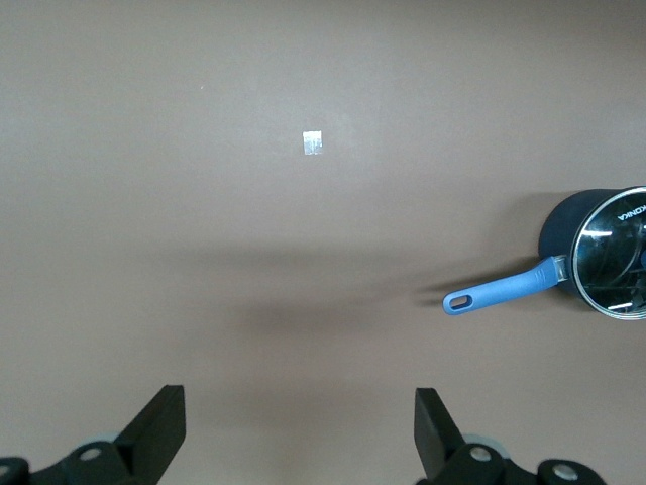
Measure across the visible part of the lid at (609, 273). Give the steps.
Physical span ≈ 15.2 cm
Endpoints: (609, 199), (609, 315)
Apparent span = 315 − 199 = 116 px
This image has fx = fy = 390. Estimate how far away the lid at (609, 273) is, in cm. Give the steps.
Distance = focal length × physical span ÷ apparent span = 390 × 15.2 ÷ 116 = 51.1 cm
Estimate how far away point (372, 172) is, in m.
0.541
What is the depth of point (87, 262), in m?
0.548
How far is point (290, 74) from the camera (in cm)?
51.5
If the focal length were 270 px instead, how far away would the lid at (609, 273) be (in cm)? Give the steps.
Distance = focal length × physical span ÷ apparent span = 270 × 15.2 ÷ 116 = 35.4 cm
